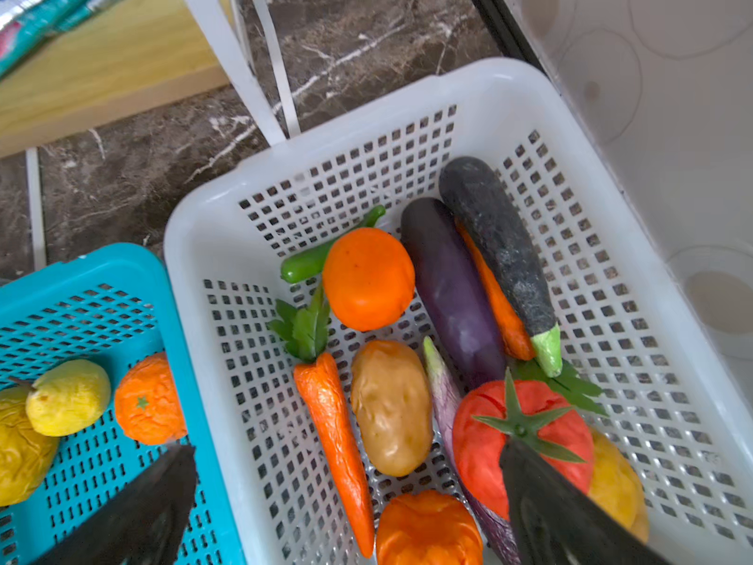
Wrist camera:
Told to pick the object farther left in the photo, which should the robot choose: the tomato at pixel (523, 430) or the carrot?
The carrot.

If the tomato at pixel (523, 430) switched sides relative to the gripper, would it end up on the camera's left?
Yes.

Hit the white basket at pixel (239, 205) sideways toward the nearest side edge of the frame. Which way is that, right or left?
Left.

